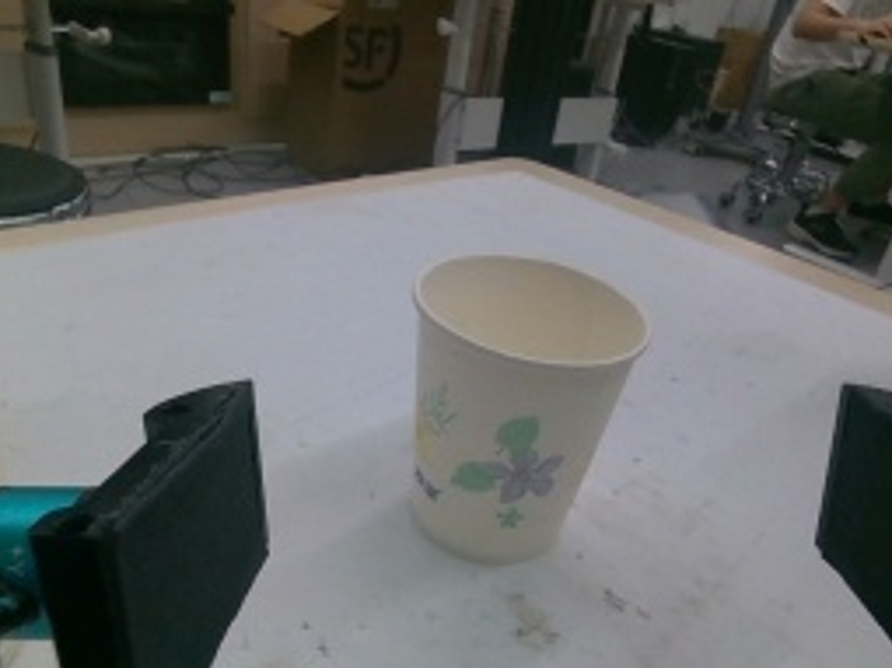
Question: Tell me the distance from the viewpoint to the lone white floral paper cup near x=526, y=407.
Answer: I'd say 8.1 in.

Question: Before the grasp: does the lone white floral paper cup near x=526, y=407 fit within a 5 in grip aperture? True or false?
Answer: True.

